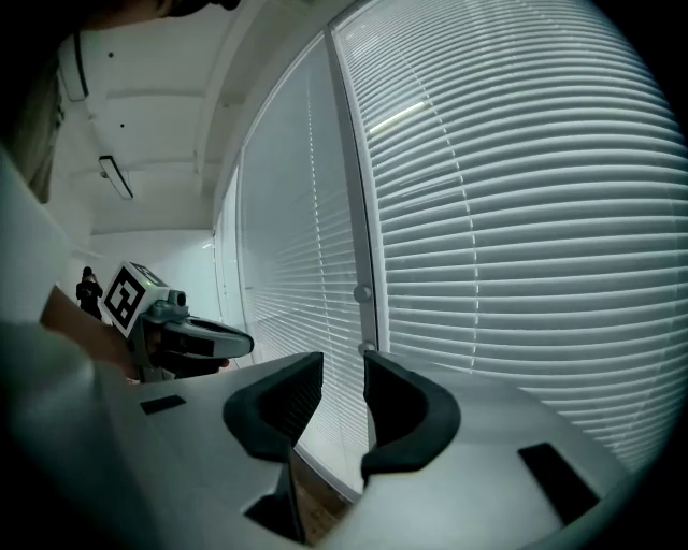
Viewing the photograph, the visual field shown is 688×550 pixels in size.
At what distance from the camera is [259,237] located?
761mm

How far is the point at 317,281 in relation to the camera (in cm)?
45.1

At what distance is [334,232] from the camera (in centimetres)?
38.7

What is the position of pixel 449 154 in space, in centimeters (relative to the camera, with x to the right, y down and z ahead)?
(18.2, -19.9, 20.6)

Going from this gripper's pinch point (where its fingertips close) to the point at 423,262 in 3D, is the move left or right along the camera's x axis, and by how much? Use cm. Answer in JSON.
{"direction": "right", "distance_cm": 14.8}

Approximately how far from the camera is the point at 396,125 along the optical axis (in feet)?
0.85

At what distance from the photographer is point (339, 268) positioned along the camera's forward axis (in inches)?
15.30

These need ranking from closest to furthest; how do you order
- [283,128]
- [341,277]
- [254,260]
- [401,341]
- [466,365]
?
[466,365]
[401,341]
[341,277]
[283,128]
[254,260]

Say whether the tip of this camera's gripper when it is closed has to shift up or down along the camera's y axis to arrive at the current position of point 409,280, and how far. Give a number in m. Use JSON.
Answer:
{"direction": "up", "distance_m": 0.038}

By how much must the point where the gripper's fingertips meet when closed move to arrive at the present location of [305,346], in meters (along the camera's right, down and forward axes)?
(-0.115, 0.200, 0.414)

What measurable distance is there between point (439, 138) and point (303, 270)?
1.534 ft

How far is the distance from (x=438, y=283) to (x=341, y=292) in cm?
21.8

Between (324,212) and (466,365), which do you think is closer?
(466,365)

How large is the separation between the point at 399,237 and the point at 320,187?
0.27m

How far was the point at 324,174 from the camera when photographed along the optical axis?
0.40 metres

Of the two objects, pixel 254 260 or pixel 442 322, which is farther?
pixel 254 260

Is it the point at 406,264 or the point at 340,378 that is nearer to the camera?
the point at 406,264

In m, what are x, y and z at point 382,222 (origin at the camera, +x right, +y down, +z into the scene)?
(0.080, -0.098, 0.307)

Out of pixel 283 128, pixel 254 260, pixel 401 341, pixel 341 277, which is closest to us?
pixel 401 341

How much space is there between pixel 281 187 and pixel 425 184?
54.9 cm

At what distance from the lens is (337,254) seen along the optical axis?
0.39 m

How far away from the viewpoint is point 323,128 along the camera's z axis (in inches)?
15.40

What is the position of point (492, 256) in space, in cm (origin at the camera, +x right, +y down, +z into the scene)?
(22.3, -2.4, 18.8)

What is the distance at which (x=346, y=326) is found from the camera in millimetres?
385

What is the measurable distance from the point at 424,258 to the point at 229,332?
317 mm

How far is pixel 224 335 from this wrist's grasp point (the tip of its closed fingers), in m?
0.14

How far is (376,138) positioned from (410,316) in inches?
15.02
